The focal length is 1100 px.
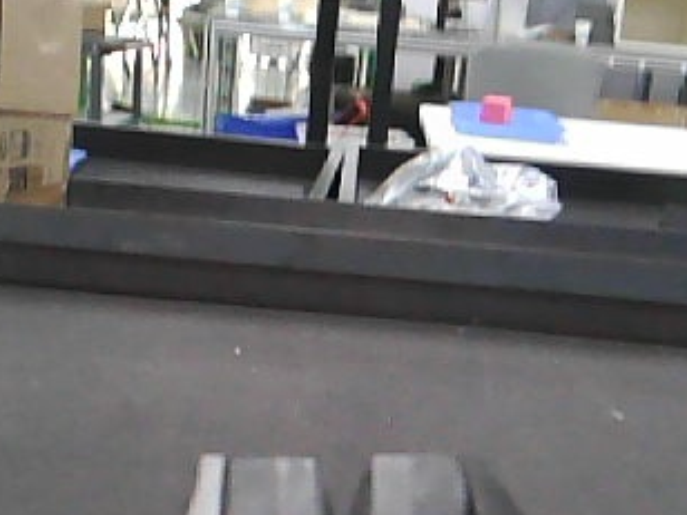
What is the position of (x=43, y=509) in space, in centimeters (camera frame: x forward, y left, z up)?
(67.4, 18.1, -15.3)

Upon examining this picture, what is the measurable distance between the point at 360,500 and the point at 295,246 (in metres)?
0.949

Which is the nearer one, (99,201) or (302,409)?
(302,409)

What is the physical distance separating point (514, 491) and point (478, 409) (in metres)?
0.136

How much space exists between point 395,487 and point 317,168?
77.30 inches

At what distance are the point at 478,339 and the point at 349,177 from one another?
0.879 meters

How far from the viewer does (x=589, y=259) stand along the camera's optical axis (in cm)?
106.2

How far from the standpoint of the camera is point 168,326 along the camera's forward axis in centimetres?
100.1

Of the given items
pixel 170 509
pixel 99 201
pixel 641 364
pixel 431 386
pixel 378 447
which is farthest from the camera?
pixel 99 201

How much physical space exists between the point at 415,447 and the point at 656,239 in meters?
0.608

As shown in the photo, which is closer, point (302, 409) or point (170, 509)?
point (170, 509)

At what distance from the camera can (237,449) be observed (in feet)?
2.504

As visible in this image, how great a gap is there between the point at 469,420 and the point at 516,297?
247 mm

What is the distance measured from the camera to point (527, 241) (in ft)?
4.254

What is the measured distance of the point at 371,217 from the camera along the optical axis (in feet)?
4.237

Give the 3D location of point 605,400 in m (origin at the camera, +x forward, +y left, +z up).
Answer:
(0.923, -0.217, -0.118)

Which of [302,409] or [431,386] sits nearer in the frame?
[302,409]

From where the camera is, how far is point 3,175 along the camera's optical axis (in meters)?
1.118

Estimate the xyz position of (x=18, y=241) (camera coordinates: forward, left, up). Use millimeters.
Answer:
(1044, 306, 15)

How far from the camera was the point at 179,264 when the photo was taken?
106.2 centimetres

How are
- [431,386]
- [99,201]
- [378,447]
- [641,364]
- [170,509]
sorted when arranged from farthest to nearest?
[99,201], [641,364], [431,386], [378,447], [170,509]

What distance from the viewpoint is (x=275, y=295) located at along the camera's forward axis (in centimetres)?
107.5

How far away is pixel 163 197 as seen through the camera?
4.289 feet
